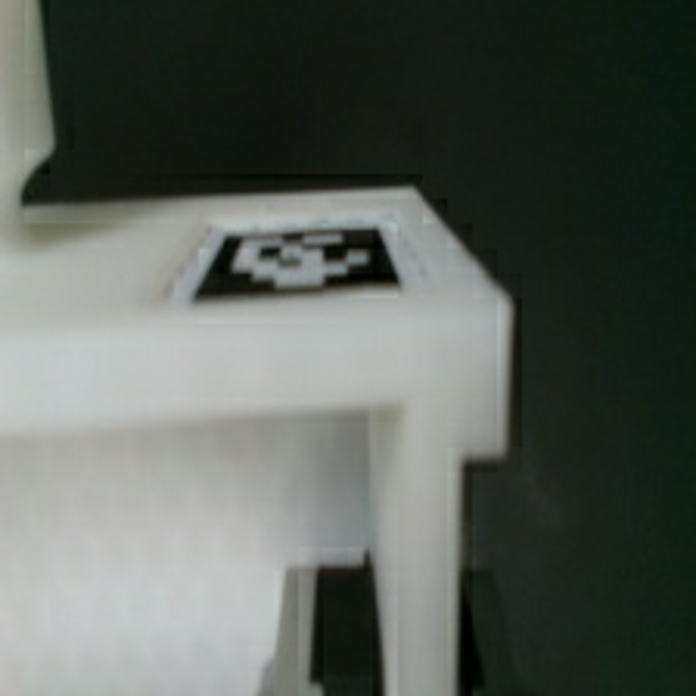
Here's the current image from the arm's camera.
### Tell me the distance between the camera and point 476,160.
14 cm

### How far away does point 570,327 sit from the point where this was shot?
15 cm

### what is distance of point 498,38 to the camera
13 cm

### Find the distance between point 663,458 and the camera.
16 cm

### What is the distance between the camera and point 542,153?
14 cm

### Depth estimate for point 582,657, please.
18 cm

### how far between point 476,160 and point 582,657
11 cm

